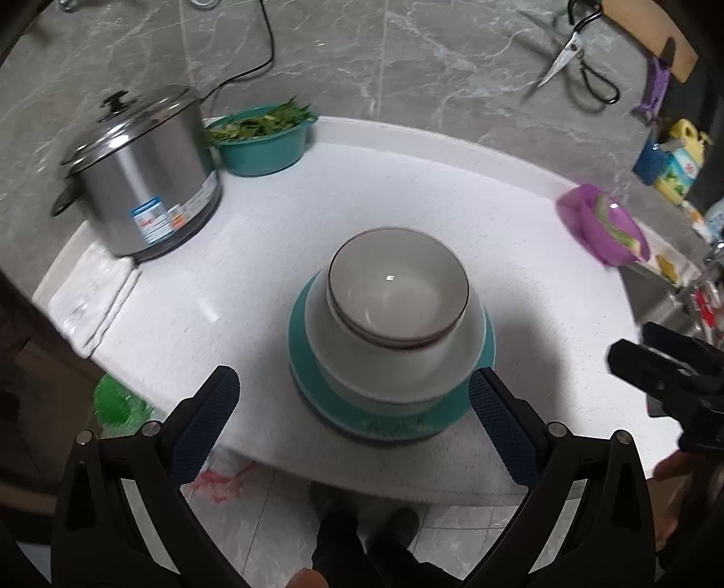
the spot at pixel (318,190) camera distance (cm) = 41.1
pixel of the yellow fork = Yellow fork not found
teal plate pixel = (312,389)
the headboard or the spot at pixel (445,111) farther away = No headboard visible
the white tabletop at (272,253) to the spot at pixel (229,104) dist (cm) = 42.2
